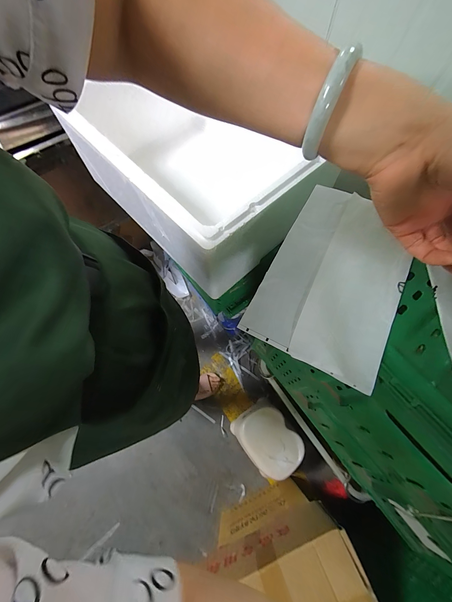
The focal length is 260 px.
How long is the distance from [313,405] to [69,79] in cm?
68.4

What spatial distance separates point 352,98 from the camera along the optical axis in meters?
0.17

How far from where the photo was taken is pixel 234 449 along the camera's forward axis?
3.818 feet

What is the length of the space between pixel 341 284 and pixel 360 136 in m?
0.20

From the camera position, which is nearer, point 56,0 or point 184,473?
point 56,0

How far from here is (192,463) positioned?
3.887 ft

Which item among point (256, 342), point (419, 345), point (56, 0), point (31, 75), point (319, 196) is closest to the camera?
point (56, 0)

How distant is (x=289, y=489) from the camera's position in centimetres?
95.8

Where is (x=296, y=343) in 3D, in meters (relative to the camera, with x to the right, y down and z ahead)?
(0.087, 0.053, 0.319)

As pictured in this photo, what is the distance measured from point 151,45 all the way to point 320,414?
26.86 inches

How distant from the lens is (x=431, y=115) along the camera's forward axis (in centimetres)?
16.5

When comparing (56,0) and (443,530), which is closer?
(56,0)

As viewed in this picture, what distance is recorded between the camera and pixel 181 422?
1.22 meters

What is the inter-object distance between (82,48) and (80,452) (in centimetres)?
48.7

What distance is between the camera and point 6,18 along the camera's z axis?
0.16 m

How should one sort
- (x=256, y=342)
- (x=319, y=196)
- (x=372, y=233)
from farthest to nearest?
(x=256, y=342), (x=319, y=196), (x=372, y=233)

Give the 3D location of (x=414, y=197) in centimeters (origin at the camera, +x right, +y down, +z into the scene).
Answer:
(14.5, -7.9, 19.9)

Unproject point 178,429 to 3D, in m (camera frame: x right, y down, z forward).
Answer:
(-0.224, 0.604, 1.214)

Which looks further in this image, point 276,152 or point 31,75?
point 276,152

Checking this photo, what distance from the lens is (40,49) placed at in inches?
6.97

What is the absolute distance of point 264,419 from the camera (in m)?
1.02

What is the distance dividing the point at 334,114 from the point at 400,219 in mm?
103

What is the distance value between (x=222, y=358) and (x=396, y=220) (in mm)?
1173
